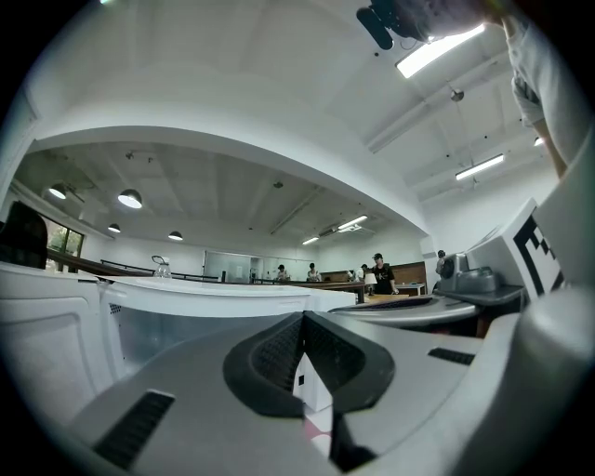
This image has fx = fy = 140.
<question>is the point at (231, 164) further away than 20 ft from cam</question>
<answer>No</answer>
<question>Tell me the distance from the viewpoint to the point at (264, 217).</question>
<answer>15.3 ft</answer>
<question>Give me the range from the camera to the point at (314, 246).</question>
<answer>19.7 ft</answer>
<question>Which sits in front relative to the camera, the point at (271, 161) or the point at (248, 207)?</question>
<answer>The point at (271, 161)</answer>
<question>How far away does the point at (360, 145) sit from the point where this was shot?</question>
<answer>6.9 ft</answer>
